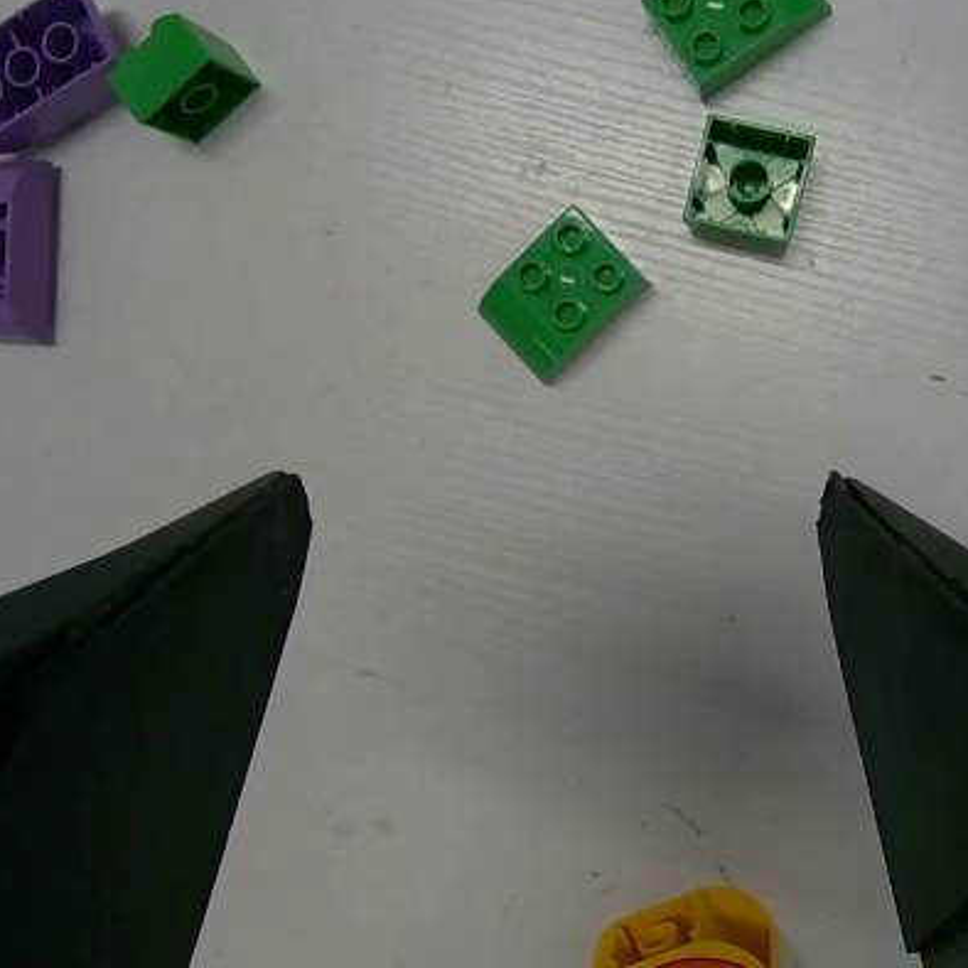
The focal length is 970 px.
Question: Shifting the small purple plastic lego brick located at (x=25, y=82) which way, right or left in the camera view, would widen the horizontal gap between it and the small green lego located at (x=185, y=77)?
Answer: left

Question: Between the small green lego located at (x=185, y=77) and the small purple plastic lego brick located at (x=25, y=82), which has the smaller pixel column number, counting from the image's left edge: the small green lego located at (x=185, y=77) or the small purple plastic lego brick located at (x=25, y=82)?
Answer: the small purple plastic lego brick

